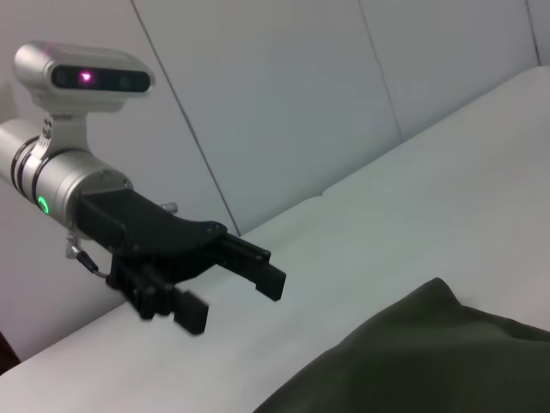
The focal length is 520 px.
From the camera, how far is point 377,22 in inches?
37.64

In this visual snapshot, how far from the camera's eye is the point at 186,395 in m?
0.528

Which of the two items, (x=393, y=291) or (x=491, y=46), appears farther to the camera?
(x=491, y=46)

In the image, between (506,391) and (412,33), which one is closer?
(506,391)

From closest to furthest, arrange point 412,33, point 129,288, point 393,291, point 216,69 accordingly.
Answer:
point 129,288
point 393,291
point 216,69
point 412,33

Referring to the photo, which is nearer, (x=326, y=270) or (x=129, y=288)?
(x=129, y=288)

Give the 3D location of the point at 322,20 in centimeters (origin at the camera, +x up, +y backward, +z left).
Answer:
(32.8, -91.3, -7.4)

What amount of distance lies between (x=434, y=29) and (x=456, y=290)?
66.1 cm

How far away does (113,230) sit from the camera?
0.358 meters

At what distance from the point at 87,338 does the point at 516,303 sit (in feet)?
1.880

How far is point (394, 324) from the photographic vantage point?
49.9 cm

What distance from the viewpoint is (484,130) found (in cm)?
89.5

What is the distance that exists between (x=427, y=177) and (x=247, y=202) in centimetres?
30.5

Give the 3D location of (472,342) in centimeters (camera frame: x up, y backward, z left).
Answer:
(-11.2, -43.7, -16.0)

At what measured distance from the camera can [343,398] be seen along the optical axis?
1.396 feet

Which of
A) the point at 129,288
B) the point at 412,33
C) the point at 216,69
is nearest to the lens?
the point at 129,288

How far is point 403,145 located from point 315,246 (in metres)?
0.365

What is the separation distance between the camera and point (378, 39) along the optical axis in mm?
963

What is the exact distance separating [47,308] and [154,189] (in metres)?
0.239

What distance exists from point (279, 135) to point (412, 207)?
0.294 m

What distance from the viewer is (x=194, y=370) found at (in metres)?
0.563

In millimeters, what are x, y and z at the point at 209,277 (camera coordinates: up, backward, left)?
(-103, -777, 106)

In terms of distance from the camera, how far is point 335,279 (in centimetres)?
62.5
